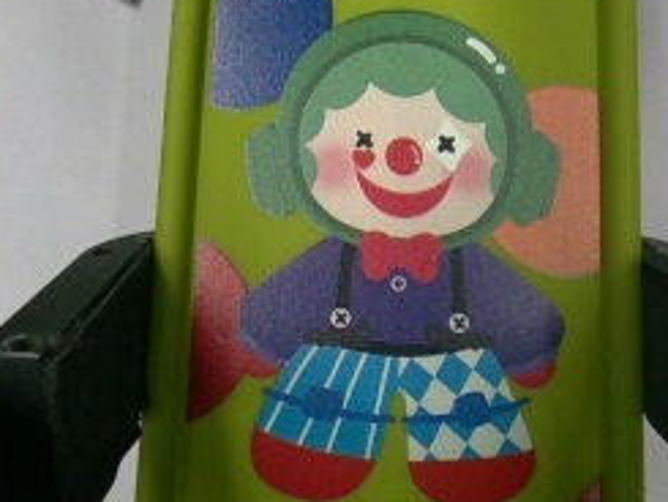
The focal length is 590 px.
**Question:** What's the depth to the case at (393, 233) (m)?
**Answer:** approx. 0.084 metres

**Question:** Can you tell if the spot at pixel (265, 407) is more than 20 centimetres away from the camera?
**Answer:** no

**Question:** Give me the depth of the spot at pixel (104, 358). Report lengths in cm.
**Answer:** approx. 7.0 centimetres

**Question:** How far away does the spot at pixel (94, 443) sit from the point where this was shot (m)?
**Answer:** approx. 0.069 metres

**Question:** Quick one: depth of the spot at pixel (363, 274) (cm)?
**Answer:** approx. 8.4 centimetres

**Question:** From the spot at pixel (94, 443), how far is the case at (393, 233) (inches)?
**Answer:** approx. 1.8 inches

